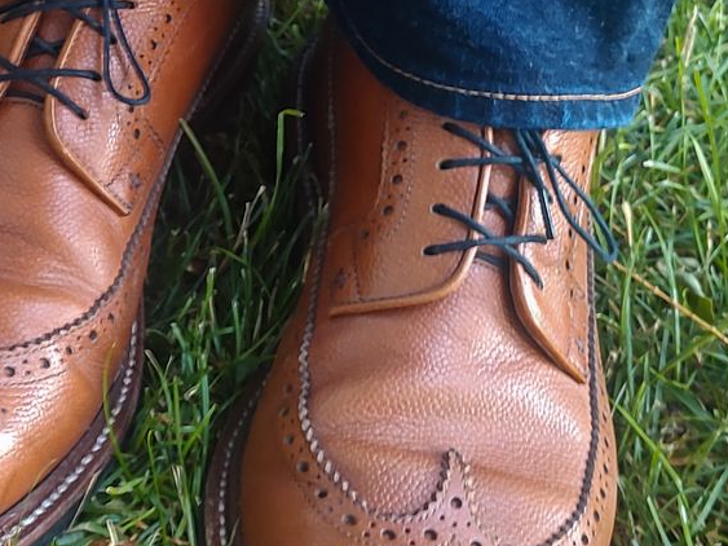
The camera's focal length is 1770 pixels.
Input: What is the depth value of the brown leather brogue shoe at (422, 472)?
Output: 20.2 inches, roughly.
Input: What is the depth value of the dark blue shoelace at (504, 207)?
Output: 21.1 inches, roughly.
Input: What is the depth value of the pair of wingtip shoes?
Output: 20.4 inches, roughly.
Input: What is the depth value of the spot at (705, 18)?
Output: 27.8 inches, roughly.
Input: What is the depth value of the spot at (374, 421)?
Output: 20.5 inches, roughly.
